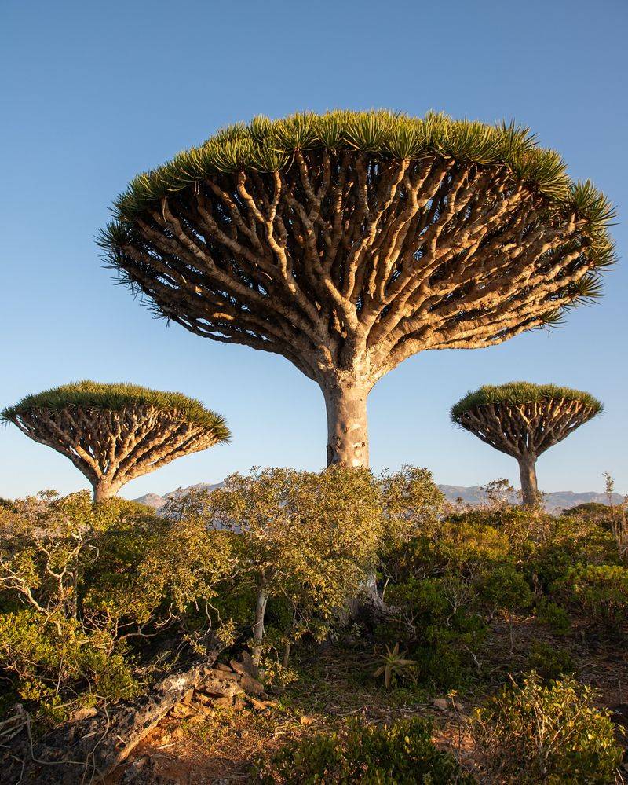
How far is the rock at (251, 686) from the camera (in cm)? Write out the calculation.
Opposite edges: (239, 683), (263, 687)
Actual size ≈ 26.4 cm
Apparent size = √((263 − 239)² + (687 − 683)²) = 24 px
Focal length ≈ 510 px
Distance from the camera = focal length × actual size ÷ apparent size = 510 × 26.4 ÷ 24 = 561.0 cm
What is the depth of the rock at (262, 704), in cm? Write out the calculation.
Opposite edges: (249, 701), (276, 706)
Actual size ≈ 27.8 cm
Apparent size = √((276 − 249)² + (706 − 701)²) = 27 px
Distance from the camera = focal length × actual size ÷ apparent size = 510 × 27.8 ÷ 27 = 525.1 cm
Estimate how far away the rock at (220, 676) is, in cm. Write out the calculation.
Opposite edges: (208, 673), (236, 677)
Actual size ≈ 30.7 cm
Apparent size = √((236 − 208)² + (677 − 673)²) = 28 px
Distance from the camera = focal length × actual size ÷ apparent size = 510 × 30.7 ÷ 28 = 559.2 cm
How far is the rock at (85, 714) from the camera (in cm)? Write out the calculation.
Opposite edges: (70, 718), (97, 711)
Actual size ≈ 24.0 cm
Apparent size = √((97 − 70)² + (718 − 711)²) = 28 px
Distance from the camera = focal length × actual size ÷ apparent size = 510 × 24.0 ÷ 28 = 437.1 cm
